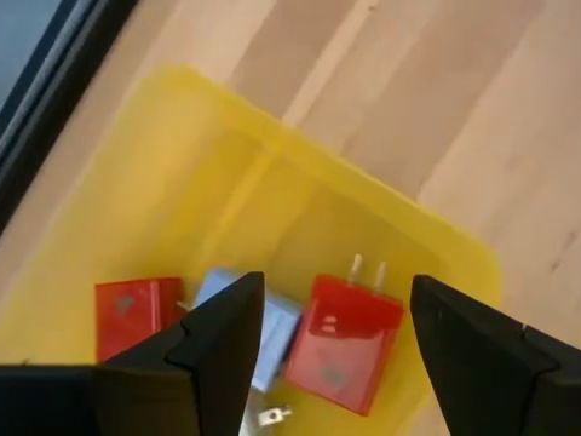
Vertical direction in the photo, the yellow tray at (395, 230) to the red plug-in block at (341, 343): down.
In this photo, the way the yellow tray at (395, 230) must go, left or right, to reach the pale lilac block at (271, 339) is left.
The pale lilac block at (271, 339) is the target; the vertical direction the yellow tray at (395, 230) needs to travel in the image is down.
